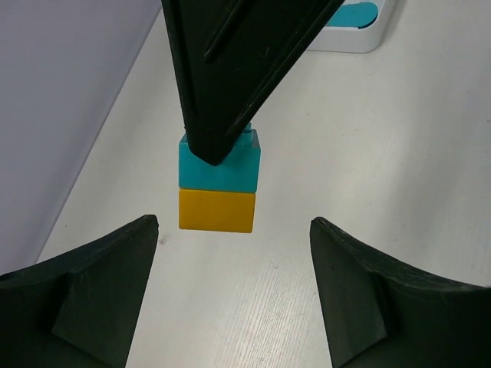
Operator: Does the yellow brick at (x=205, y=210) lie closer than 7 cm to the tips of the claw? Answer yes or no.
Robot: yes
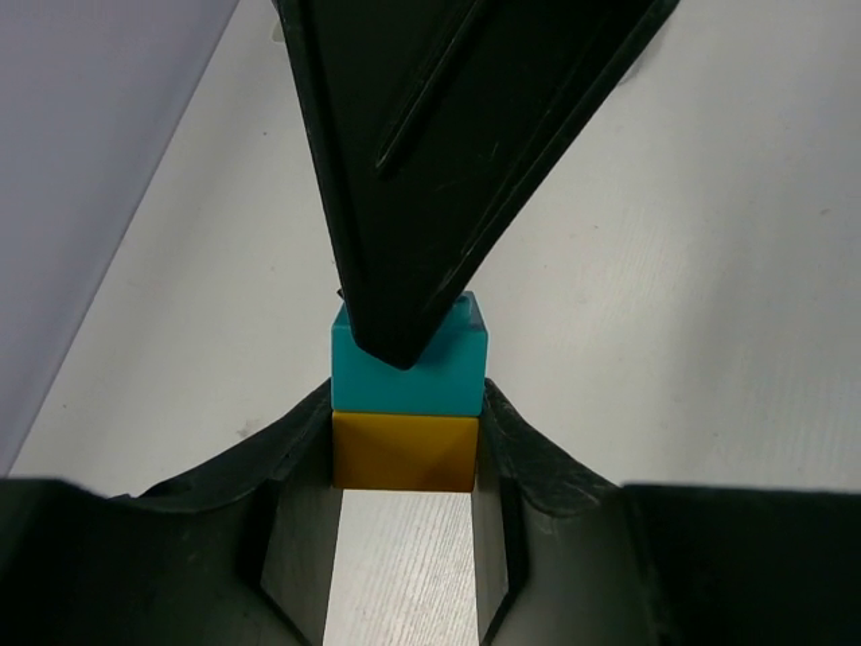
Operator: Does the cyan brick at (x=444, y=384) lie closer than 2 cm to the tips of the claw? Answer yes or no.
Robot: no
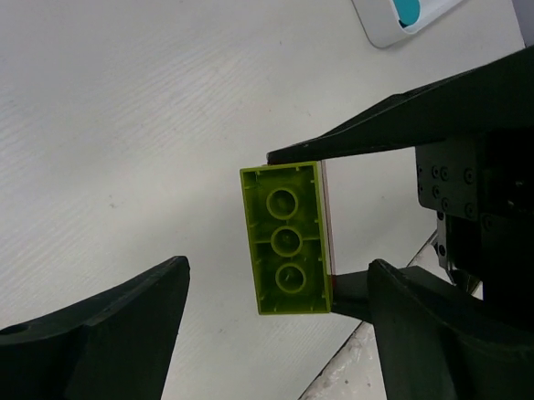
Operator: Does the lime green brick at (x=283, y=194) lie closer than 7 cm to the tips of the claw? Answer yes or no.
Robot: yes
